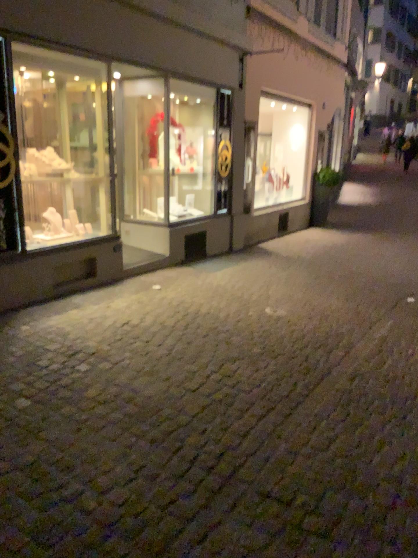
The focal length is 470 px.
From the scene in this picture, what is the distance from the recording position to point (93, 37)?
4633 millimetres

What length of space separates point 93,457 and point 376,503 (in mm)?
1286

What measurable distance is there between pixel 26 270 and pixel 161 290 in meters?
1.38

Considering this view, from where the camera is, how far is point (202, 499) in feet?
6.59

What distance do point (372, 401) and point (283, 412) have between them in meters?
0.61

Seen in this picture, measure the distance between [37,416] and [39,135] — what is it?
9.85ft

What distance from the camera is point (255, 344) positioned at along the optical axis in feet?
12.5

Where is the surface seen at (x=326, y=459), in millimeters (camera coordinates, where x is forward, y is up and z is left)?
(2318, -929, -589)

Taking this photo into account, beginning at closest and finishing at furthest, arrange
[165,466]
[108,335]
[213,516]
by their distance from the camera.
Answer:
[213,516]
[165,466]
[108,335]

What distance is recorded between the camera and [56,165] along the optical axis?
4746mm

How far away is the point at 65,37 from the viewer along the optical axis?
4305 millimetres

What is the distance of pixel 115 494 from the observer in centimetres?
198

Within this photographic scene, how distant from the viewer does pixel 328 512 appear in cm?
195

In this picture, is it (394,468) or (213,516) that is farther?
(394,468)

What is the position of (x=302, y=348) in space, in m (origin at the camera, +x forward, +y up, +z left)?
(3.82, -0.62, -0.77)

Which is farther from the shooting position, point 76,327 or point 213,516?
point 76,327

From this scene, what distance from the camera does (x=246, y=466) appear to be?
2250 millimetres

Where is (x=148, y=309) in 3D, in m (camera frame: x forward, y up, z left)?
(4.36, -0.34, 0.56)

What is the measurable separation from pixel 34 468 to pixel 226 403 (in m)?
1.16

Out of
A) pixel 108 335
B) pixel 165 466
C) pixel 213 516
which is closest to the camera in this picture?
pixel 213 516

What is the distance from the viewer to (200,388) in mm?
2982

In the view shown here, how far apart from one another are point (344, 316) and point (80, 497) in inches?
135
